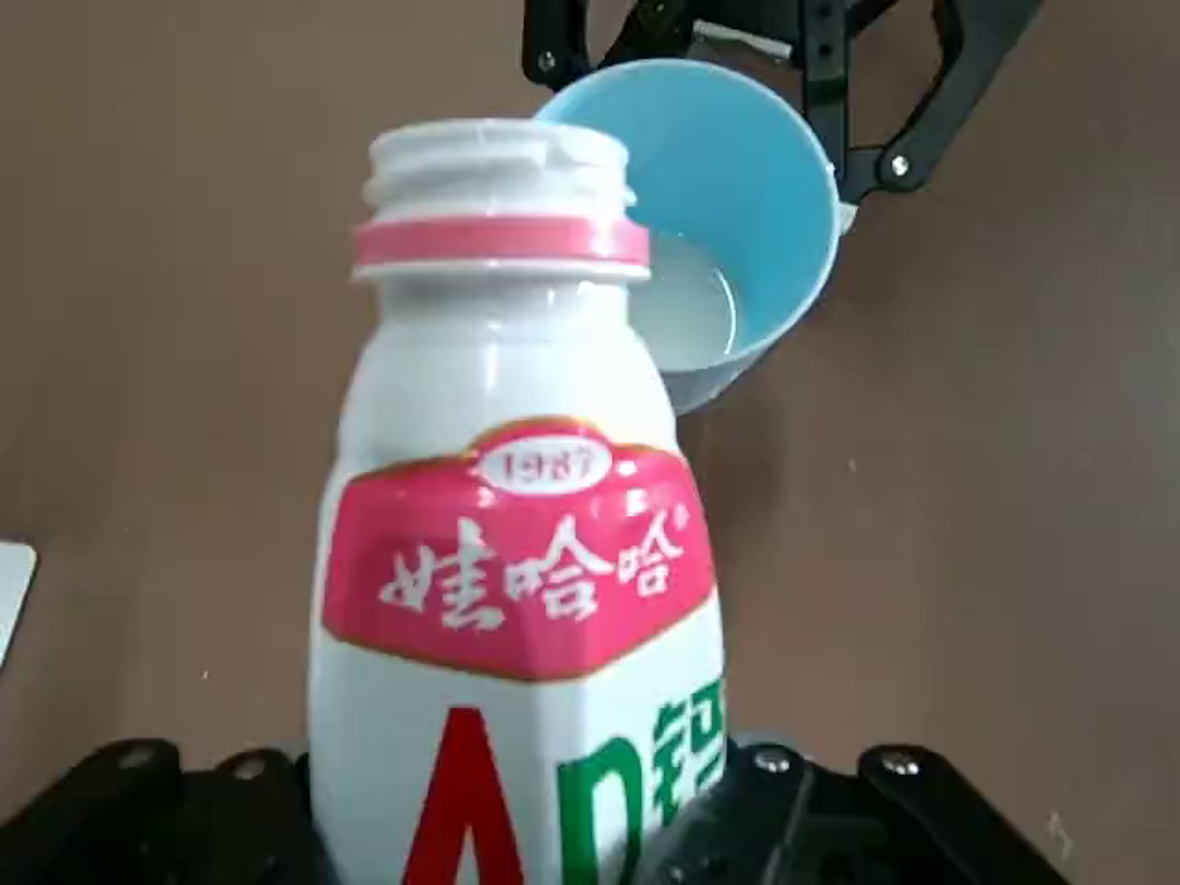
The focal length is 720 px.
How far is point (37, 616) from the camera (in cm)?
22.7
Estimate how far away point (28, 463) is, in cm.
23.8
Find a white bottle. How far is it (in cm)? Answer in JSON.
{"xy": [507, 552], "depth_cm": 7.3}
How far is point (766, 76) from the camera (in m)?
0.218
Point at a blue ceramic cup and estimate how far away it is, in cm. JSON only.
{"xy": [729, 194], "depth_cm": 19.9}
